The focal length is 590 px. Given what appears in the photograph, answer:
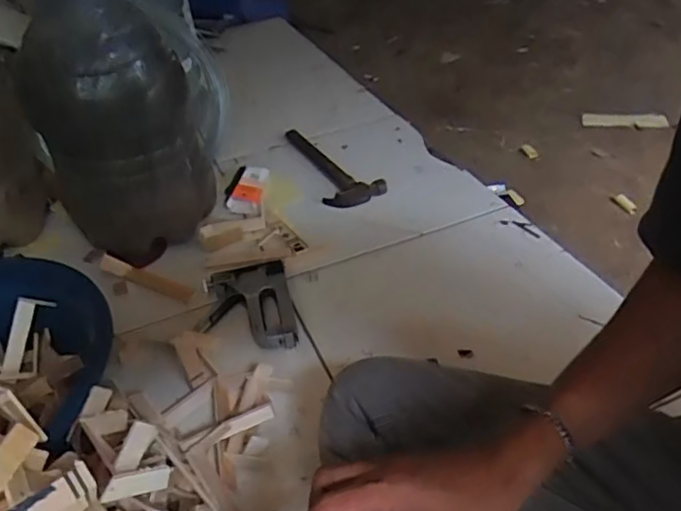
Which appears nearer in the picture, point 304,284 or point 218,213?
point 304,284

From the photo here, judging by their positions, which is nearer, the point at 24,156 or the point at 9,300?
the point at 9,300

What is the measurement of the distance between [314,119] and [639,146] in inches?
29.80

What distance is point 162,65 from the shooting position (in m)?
0.753

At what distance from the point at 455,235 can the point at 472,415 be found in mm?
447

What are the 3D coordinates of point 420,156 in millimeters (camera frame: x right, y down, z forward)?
(151, -187, 1117)

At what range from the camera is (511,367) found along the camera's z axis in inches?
28.25

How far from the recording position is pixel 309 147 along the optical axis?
3.749 ft

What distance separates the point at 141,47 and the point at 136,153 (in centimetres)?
13.7

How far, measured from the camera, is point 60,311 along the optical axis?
71.5cm

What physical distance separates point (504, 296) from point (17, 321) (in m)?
0.609

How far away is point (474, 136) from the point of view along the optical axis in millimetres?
1419

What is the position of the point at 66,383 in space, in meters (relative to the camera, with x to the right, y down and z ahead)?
(-0.330, 0.154, 0.713)

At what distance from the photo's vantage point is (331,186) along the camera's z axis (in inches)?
40.09

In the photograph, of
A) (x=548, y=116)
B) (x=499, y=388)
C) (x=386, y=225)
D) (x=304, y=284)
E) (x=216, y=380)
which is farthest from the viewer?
(x=548, y=116)

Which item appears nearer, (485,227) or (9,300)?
(9,300)

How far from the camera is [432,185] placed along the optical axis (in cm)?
102.8

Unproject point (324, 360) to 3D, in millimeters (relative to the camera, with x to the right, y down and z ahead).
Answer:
(-20, 130, 734)

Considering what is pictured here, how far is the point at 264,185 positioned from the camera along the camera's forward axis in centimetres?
103.2

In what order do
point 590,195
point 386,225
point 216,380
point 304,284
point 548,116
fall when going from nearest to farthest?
1. point 216,380
2. point 304,284
3. point 386,225
4. point 590,195
5. point 548,116

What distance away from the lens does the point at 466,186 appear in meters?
1.020

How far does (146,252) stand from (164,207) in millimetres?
83

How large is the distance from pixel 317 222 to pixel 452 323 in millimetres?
304
